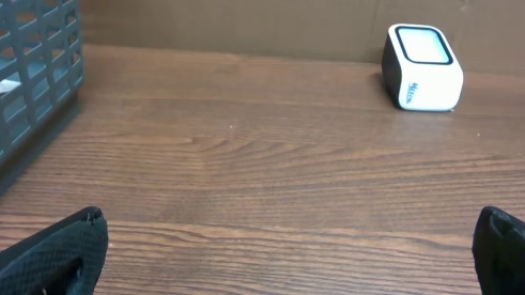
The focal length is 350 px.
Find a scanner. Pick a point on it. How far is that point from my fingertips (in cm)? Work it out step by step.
Where the fingertips would meet: pixel (280, 226), depth ≈ 9.5 cm
Scanner: pixel (422, 70), depth ≈ 46.6 cm
Forward = object depth - fingertip depth = 46.6 - 9.5 = 37.1 cm
Right of the fingertips ≈ 18.7 cm
Down from the fingertips ≈ -7.9 cm
Total distance = √(forward² + right² + down²) = √(37.1² + 18.7² + (-7.9)²) = 42.3 cm
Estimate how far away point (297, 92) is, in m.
0.510
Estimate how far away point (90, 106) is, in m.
0.437
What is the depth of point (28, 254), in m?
0.067
